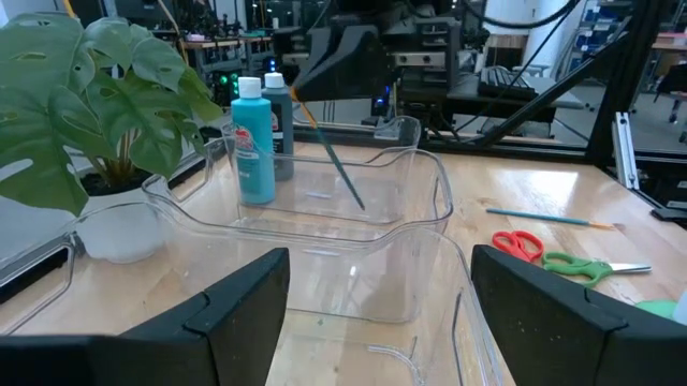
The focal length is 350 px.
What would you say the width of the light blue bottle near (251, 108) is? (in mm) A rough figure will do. 45 mm
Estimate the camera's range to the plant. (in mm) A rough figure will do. 232 mm
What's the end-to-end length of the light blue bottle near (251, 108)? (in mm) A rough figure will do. 165 mm
